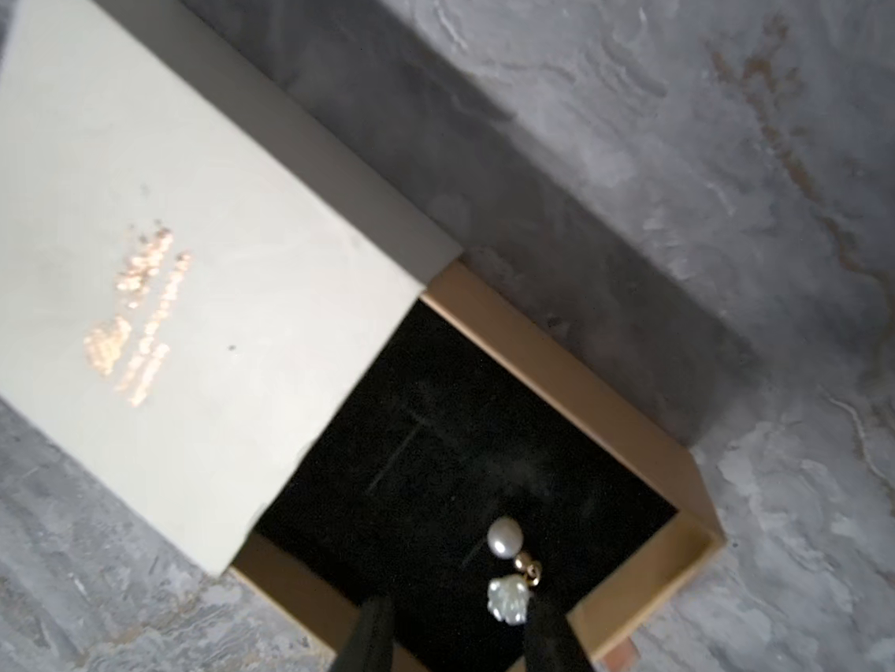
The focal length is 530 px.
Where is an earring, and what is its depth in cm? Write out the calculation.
Position in the image: (510, 592)
Edge pixels: (514, 520), (515, 624)
Size in pixels = √((515 − 514)² + (624 − 520)²) = 104 px
True size ≈ 2.6 cm
Depth = focal length × true size / size in pixels = 530 × 2.6 / 104 = 13.2 cm
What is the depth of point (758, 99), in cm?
10.8
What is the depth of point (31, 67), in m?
0.10
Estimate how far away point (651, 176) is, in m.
0.12
